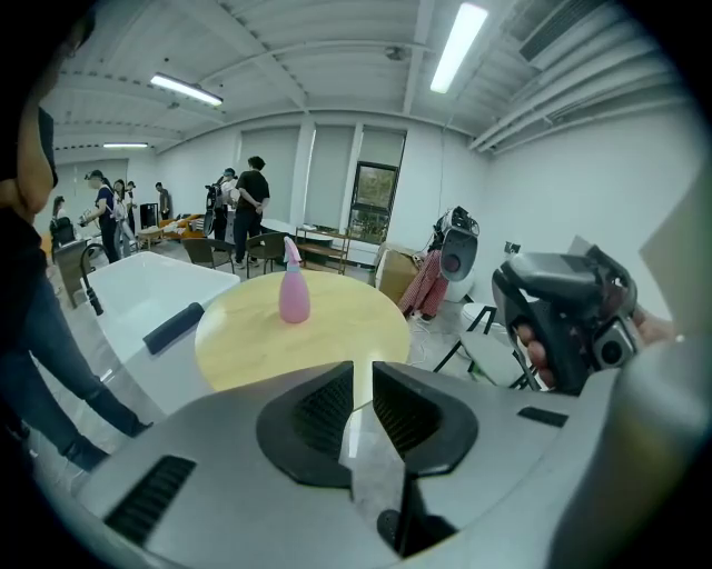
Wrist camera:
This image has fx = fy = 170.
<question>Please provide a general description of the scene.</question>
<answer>The photograph shows a white-walled indoor workspace through a wide-angle lens, with a gripper in the foreground and a yellow round-edged table before it. Several people are standing in the room, and chairs and other furniture are placed around it. Bright strip lights hang from the white ceiling, and tall windows line the far wall.</answer>
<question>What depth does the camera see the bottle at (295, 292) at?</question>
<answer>Roughly 0.37 m.</answer>
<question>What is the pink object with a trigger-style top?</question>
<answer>A spray bottle.</answer>
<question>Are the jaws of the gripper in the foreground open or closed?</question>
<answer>The black jaws of the gripper are open, with a gap between them.</answer>
